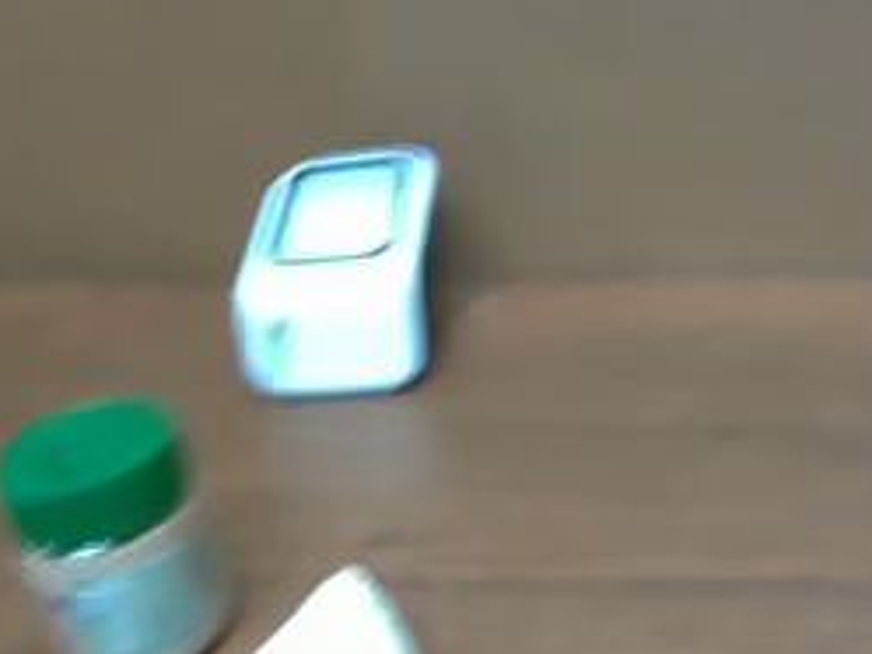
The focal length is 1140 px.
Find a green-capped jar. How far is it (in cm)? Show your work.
Position in the image: (127, 582)
Endpoints: (21, 573), (201, 516)
Span in the image = sqrt((201 - 21)^2 + (573 - 516)^2) = 189 px
Physical span: about 6.3 cm
Depth = focal length * physical span / span in the image = 1140 * 6.3 / 189 = 38.0 cm
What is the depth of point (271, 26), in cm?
66.9
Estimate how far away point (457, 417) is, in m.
0.532
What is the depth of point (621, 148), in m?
0.613
